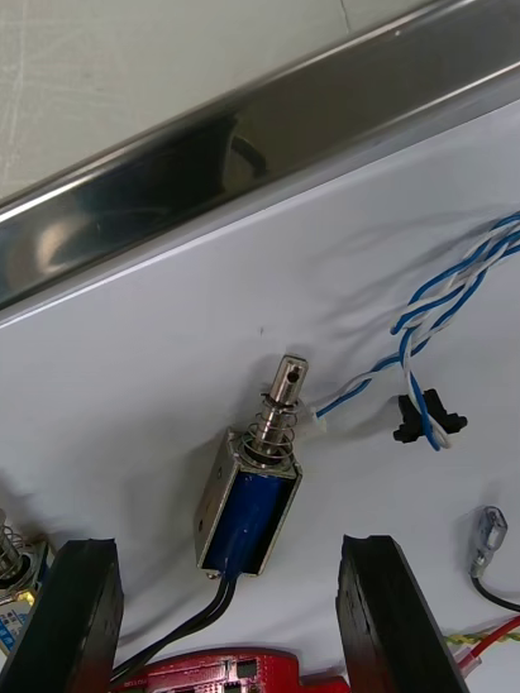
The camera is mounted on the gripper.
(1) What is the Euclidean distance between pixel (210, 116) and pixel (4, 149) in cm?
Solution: Close to 4.6 centimetres.
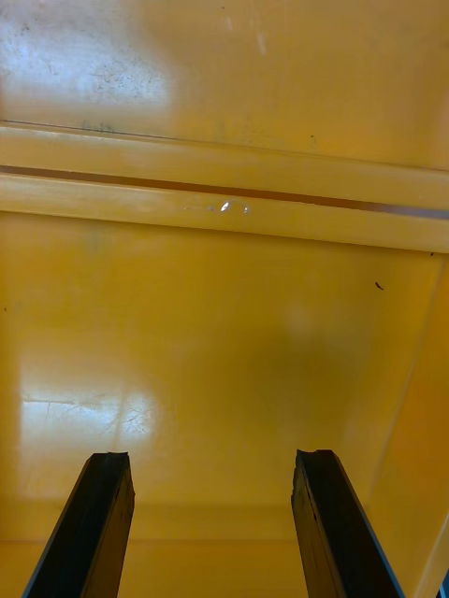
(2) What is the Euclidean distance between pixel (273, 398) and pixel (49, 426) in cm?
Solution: Close to 16.2 centimetres.
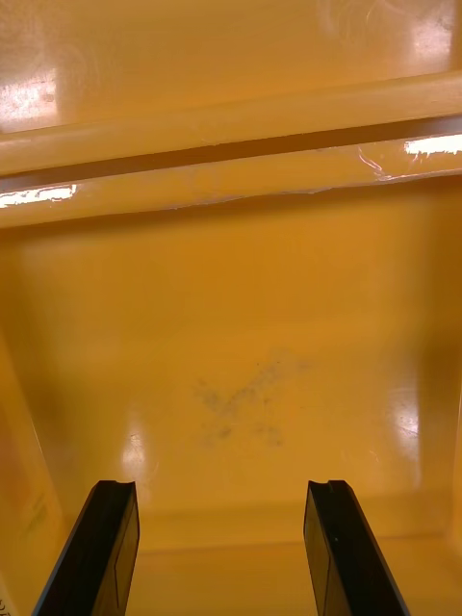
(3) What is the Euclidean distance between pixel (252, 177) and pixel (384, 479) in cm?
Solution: Close to 24.2 centimetres.
